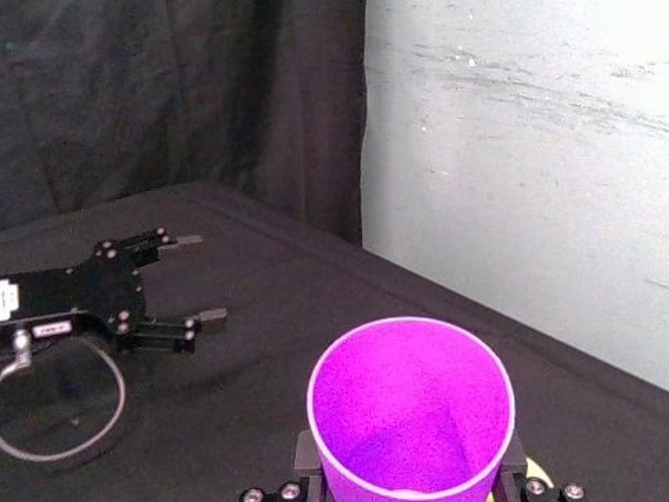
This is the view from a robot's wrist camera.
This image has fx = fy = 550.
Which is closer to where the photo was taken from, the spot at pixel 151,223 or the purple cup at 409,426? purple cup at 409,426
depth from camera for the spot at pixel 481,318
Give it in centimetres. 52.1
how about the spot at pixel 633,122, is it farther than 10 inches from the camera Yes
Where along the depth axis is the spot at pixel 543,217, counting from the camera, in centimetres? 75.2
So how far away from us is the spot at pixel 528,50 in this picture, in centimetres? 69.6
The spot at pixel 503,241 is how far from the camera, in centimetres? 82.1
